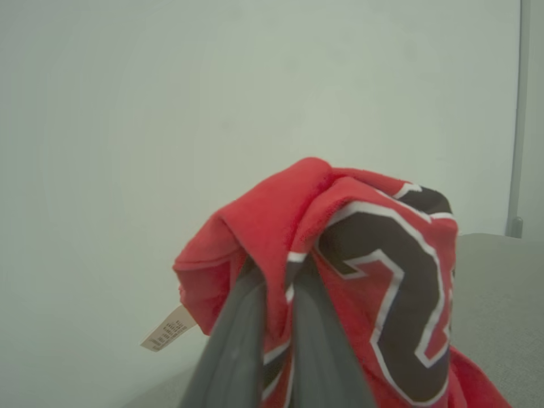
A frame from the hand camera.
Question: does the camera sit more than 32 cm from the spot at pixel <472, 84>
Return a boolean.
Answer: true

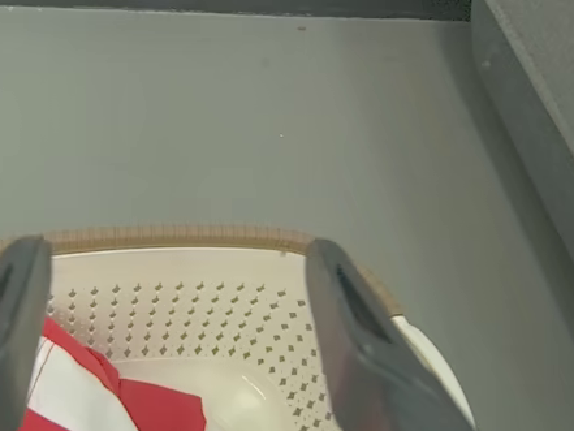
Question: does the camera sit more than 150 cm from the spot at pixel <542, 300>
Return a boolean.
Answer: false

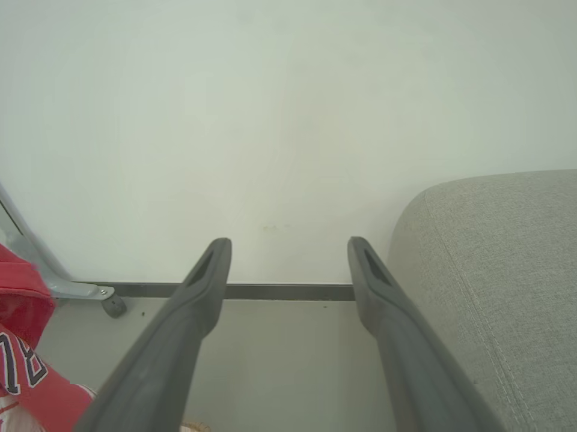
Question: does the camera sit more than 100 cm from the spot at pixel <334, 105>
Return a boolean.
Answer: false

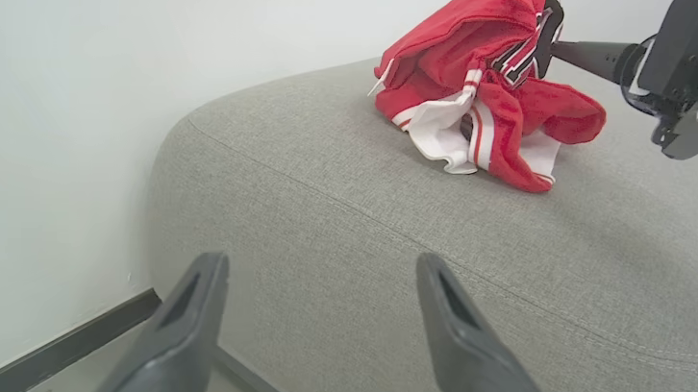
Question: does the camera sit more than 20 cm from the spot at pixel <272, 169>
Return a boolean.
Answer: true

